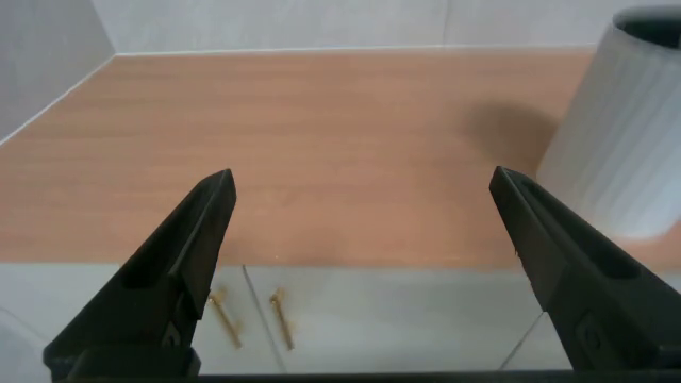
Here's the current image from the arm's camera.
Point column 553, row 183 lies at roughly 35.7 cm from the camera.
